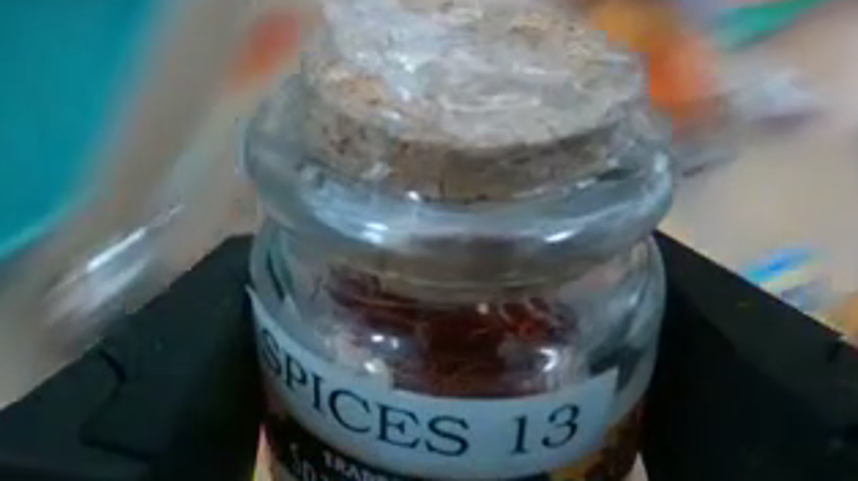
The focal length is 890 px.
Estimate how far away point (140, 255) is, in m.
0.310
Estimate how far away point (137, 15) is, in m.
0.349
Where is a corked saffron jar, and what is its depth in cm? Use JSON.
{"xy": [457, 307], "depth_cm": 7.0}
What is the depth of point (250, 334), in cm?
8.5
